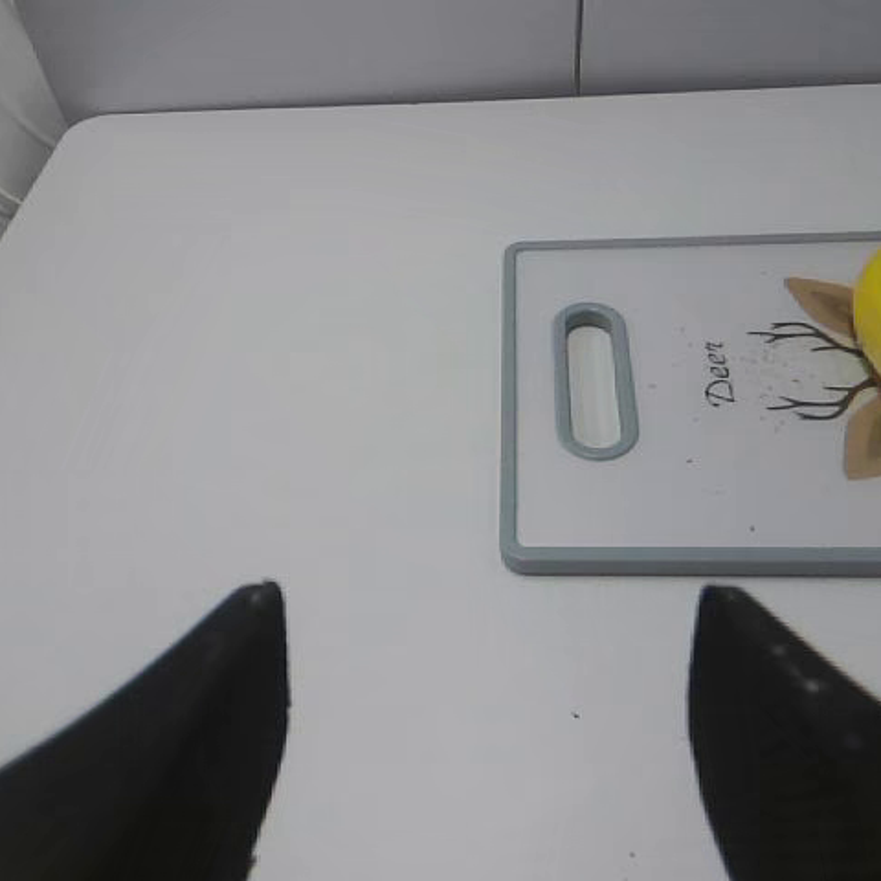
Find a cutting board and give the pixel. column 685, row 531
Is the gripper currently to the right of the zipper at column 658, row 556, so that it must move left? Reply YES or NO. no zipper in view
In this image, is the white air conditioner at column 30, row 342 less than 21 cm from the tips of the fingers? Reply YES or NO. no white air conditioner in view
